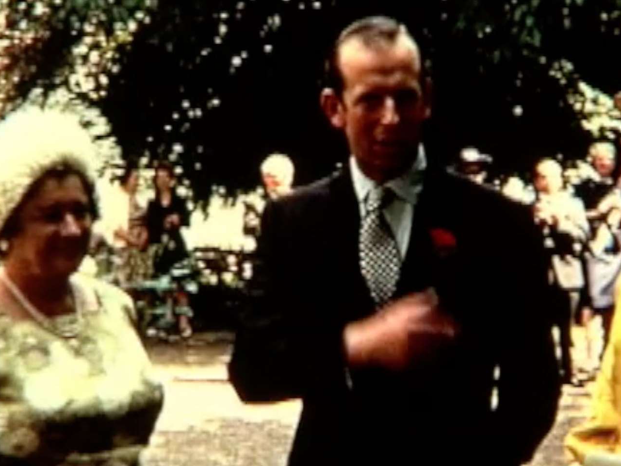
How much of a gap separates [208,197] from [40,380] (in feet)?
52.4

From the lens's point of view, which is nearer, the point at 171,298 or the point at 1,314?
the point at 1,314

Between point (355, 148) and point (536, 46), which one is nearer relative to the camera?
point (355, 148)

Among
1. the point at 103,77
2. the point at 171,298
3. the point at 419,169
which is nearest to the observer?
the point at 419,169

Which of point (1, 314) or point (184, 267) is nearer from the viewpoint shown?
point (1, 314)

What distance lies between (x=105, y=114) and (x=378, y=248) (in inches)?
654

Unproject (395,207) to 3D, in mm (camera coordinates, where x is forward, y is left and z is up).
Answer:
(3078, -161, 48)

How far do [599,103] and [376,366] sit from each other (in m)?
16.0

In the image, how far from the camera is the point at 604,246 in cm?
1178

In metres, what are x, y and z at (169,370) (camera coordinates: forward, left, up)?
(14.34, 1.25, -1.21)

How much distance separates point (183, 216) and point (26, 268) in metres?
15.1

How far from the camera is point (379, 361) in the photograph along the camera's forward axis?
9.32 feet

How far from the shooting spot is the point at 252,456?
33.6 ft

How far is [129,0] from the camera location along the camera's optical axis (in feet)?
56.3

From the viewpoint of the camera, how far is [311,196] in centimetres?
319

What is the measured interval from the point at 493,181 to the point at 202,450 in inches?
360

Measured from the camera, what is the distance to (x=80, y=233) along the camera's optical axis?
11.1ft

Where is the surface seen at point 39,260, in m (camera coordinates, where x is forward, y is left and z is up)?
(3.35, 0.56, -0.06)

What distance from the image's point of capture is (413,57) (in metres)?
3.06

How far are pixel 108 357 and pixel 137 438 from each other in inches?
7.2

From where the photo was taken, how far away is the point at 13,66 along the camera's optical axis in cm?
1956

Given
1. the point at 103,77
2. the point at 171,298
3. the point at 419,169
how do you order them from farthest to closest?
the point at 103,77
the point at 171,298
the point at 419,169

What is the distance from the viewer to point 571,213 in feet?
38.1
